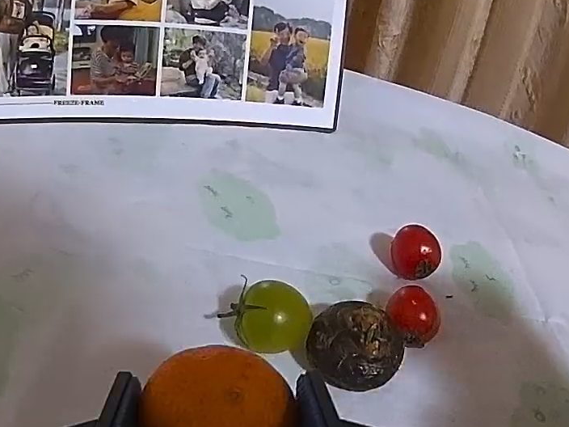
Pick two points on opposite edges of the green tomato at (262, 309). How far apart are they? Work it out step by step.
Real size ≈ 3.3 cm
Endpoints: (243, 287), (297, 348)
Size in pixels = √((297 − 243)² + (348 − 287)²) = 81 px
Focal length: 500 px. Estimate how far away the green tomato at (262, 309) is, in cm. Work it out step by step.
Depth = focal length × real size / size in pixels = 500 × 3.3 / 81 = 20.4 cm
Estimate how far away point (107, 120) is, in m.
0.347
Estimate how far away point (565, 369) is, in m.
0.215
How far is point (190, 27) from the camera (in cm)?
33.6
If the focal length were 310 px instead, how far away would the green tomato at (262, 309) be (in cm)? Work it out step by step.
Depth = focal length × real size / size in pixels = 310 × 3.3 / 81 = 12.6 cm
